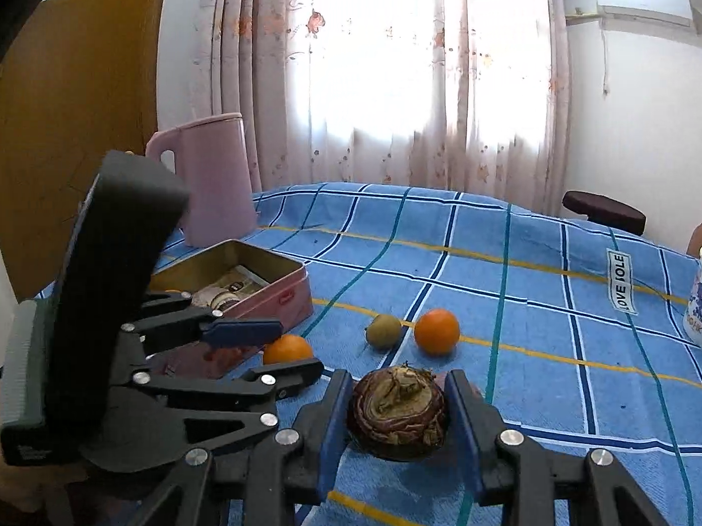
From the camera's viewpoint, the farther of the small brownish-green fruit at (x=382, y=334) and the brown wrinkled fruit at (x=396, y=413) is the small brownish-green fruit.
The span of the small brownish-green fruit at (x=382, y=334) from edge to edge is 2.5 centimeters.
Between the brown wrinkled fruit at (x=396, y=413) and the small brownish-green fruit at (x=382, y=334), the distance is 13.4 centimeters.
